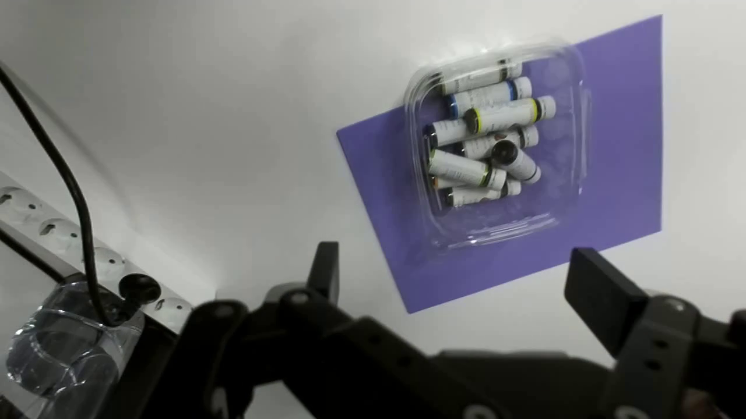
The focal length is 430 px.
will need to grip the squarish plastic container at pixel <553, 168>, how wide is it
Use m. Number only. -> 0.189
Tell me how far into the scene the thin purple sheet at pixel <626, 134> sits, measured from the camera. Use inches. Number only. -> 18.1
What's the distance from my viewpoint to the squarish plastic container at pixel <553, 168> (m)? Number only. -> 0.467
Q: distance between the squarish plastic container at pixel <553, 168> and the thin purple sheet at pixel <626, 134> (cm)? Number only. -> 8.4
